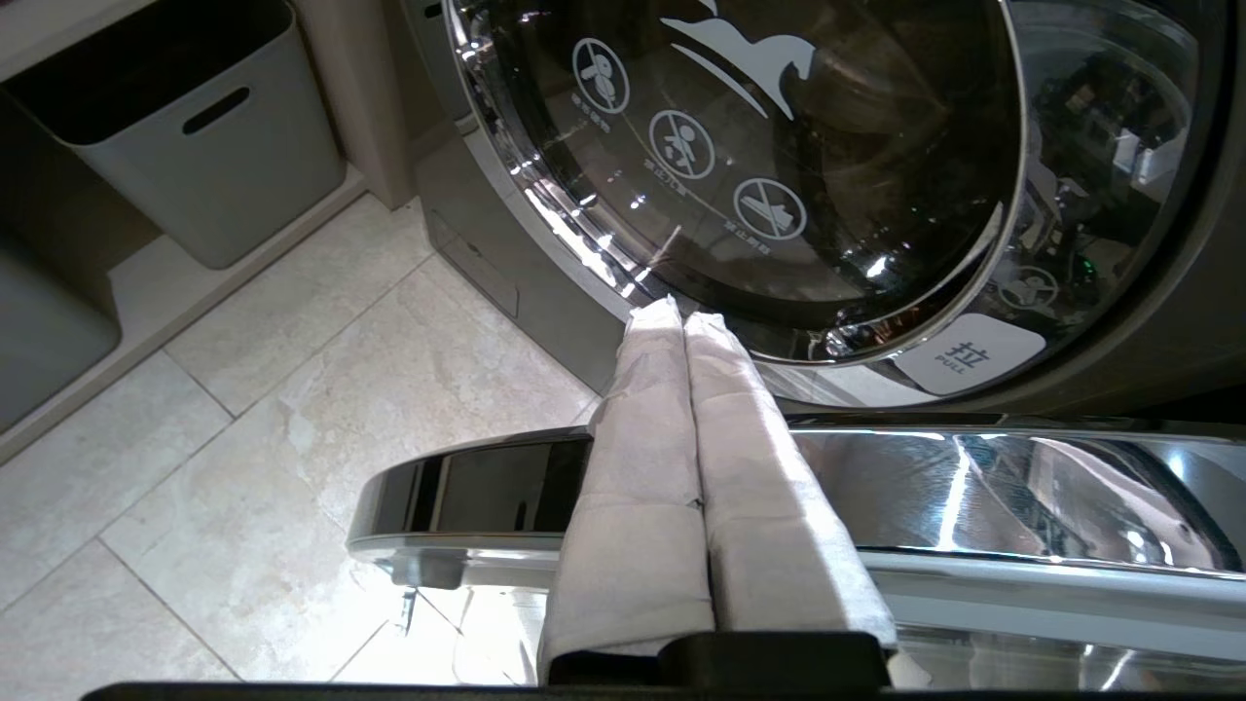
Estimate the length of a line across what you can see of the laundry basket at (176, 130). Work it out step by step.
True span ≈ 24.2 cm
Edges: (109, 180), (301, 41)
Apparent span = √((301 - 109)² + (180 - 41)²) = 237 px
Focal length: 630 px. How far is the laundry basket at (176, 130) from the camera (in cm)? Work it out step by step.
Depth = focal length · true span / apparent span = 630 · 24.2 / 237 = 64.3 cm
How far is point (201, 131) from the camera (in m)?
0.661
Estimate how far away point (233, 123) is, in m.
0.689
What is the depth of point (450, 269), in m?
0.989
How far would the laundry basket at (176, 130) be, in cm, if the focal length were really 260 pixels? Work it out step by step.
Depth = focal length · true span / apparent span = 260 · 24.2 / 237 = 26.5 cm
